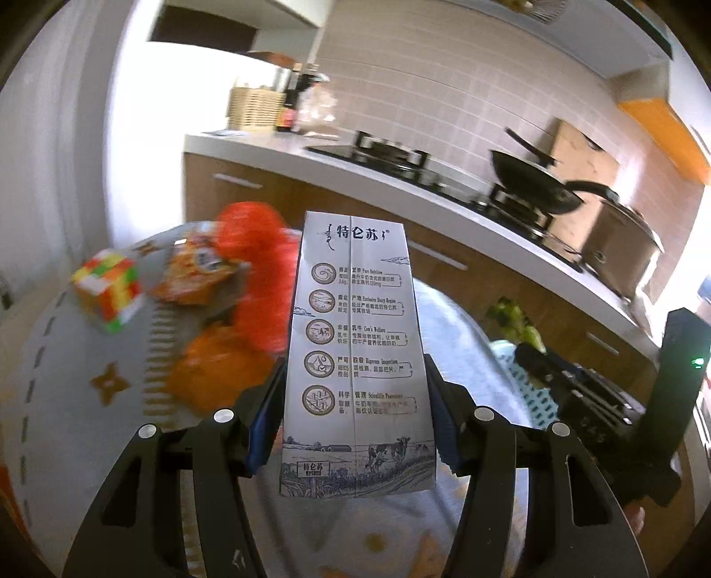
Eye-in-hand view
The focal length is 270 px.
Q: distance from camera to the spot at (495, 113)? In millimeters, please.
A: 737
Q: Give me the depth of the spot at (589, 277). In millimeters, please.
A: 506
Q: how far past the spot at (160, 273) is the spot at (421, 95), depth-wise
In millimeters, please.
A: 534
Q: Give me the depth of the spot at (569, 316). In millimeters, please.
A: 466
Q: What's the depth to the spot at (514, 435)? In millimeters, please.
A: 62
